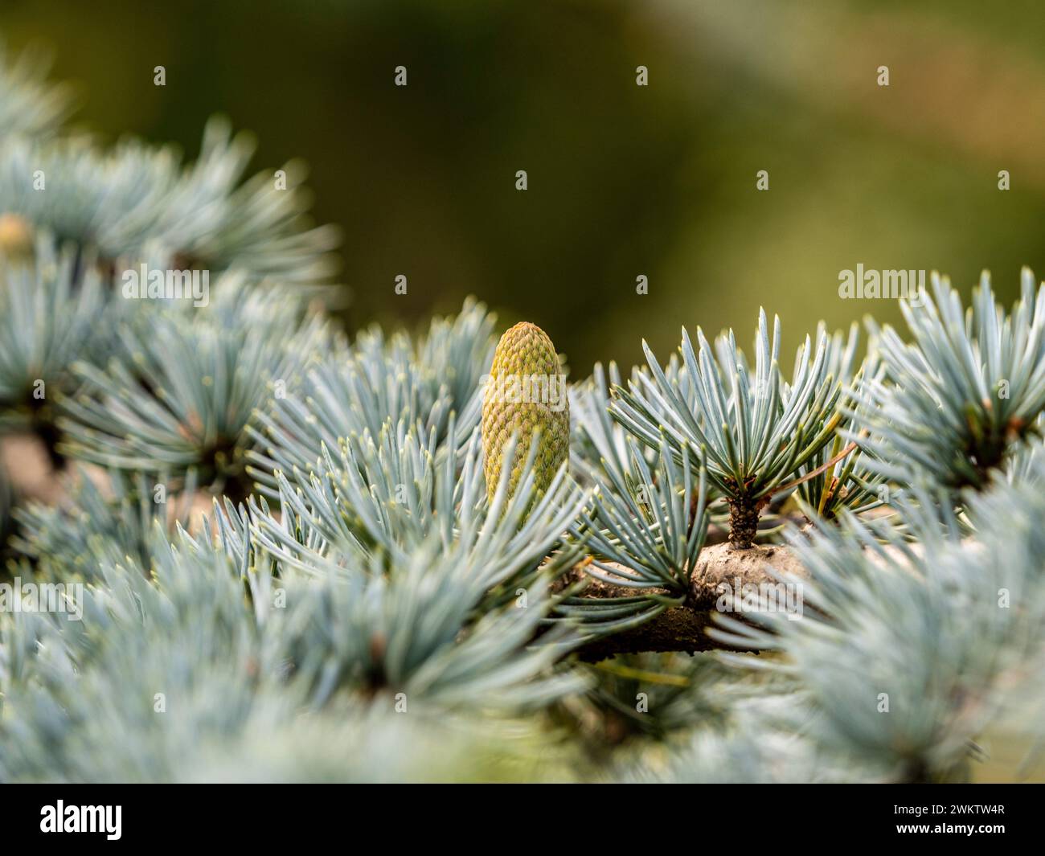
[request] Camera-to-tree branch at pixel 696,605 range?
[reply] about 246 millimetres
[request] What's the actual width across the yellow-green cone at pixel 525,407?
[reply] about 14 millimetres
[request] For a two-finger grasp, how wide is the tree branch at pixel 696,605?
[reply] about 15 millimetres
